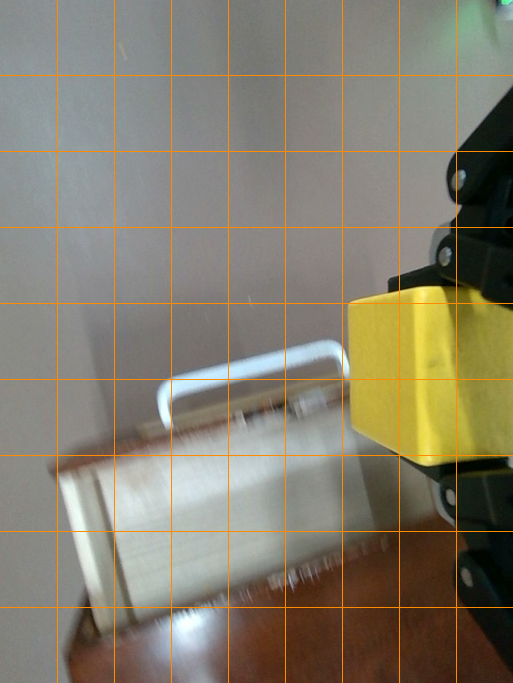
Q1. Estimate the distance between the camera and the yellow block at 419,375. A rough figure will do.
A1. 12 centimeters or so.

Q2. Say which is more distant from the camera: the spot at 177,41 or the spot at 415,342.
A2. The spot at 177,41 lies farther out.

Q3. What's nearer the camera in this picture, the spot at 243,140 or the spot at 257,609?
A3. The spot at 257,609 is the nearer one.

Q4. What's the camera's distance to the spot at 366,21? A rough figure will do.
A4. It's 52 centimeters away.

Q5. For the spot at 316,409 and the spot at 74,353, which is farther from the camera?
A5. That's the spot at 74,353.

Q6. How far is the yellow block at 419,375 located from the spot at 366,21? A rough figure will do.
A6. Close to 58 centimeters.

